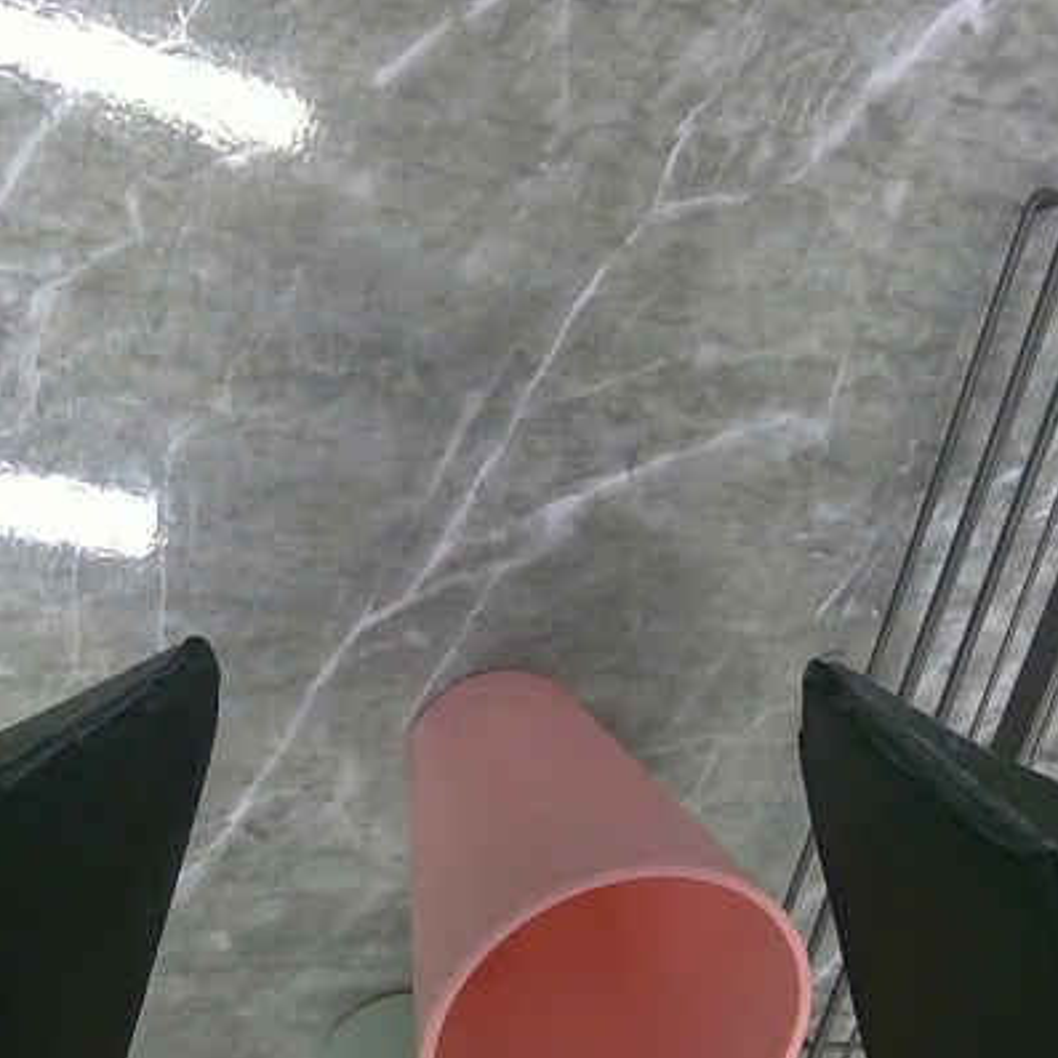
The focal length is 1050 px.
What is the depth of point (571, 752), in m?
0.266
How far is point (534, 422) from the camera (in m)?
0.307
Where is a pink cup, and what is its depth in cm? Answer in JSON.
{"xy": [614, 984], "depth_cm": 27.1}
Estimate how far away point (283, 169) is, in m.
0.269
